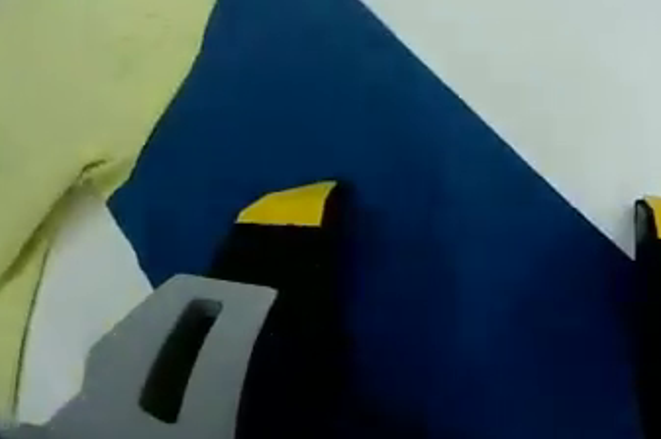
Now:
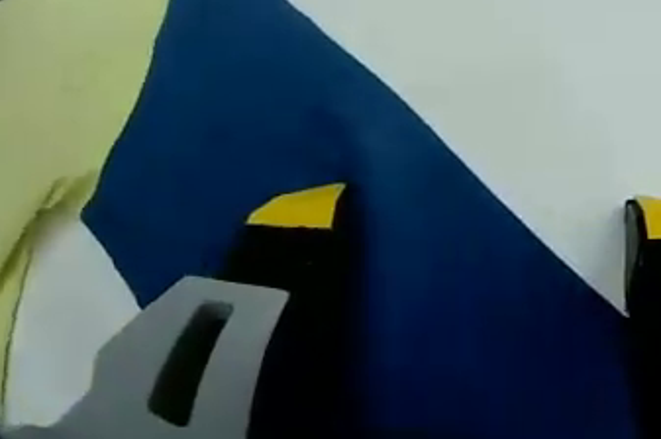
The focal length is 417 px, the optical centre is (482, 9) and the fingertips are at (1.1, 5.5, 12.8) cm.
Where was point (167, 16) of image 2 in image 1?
out of view
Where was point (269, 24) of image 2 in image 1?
[327, 10]
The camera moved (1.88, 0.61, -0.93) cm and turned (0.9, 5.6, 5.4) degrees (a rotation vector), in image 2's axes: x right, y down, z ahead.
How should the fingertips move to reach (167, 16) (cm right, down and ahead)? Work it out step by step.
Match in image 1: out of view, so can't triangulate
Depth ≈ 18.8 cm
Right of the camera ≈ -18.0 cm
Down from the camera ≈ 0.4 cm
From the fingertips = (right, down, depth) − fingertips = (-18.0, 0.4, 18.8) − (1.1, 5.5, 12.8) = (-19.1, -5.1, 6.0) cm
Between the fingers? no
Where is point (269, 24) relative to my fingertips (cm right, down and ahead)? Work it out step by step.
Match in image 1: (327, 10)
Lens distortion: too large to triangulate
Depth ≈ 18.6 cm
Right of the camera ≈ -10.5 cm
Down from the camera ≈ 0.7 cm
From the fingertips = (right, down, depth) − fingertips = (-10.5, 0.7, 18.6) − (1.1, 5.5, 12.8) = (-11.6, -4.8, 5.8) cm
Between the fingers? no
